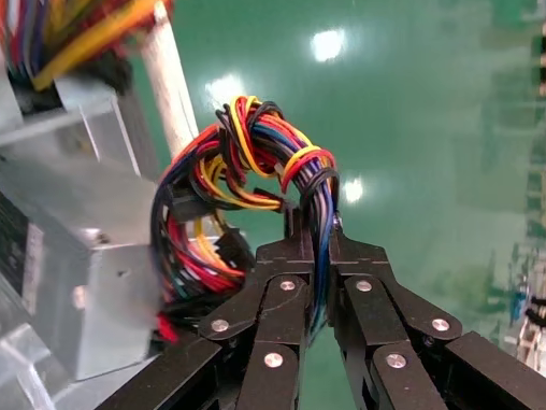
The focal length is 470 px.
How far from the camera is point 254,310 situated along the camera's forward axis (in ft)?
0.35

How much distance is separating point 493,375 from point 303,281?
0.164 feet

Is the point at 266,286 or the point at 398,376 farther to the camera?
the point at 266,286

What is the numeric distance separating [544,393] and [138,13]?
0.564 ft

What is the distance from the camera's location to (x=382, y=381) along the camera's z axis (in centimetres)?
8.3

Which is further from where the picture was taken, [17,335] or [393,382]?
[17,335]

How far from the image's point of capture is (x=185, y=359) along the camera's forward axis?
9.2 centimetres

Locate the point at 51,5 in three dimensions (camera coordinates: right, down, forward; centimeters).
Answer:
(-7.8, -7.0, 16.8)

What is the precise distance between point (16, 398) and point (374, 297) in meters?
0.34

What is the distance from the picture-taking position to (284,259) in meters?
0.13

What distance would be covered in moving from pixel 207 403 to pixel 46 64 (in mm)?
150

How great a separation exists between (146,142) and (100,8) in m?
0.23

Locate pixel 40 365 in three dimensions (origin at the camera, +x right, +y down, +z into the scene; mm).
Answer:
(-178, 123, 358)

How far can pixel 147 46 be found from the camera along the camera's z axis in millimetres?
346

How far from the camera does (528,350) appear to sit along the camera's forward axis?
520.0 centimetres

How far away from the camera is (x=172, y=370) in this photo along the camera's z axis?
8.8 cm

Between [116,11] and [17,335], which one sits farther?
[17,335]

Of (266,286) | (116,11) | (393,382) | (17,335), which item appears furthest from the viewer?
(17,335)

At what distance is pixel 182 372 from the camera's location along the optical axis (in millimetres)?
88

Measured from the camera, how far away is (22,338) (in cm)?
33.9

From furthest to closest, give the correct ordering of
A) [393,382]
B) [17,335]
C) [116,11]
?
[17,335] > [116,11] > [393,382]

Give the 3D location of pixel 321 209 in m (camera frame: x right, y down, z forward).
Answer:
(0.015, 0.001, 0.143)

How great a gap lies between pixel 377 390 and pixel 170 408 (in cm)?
3.8
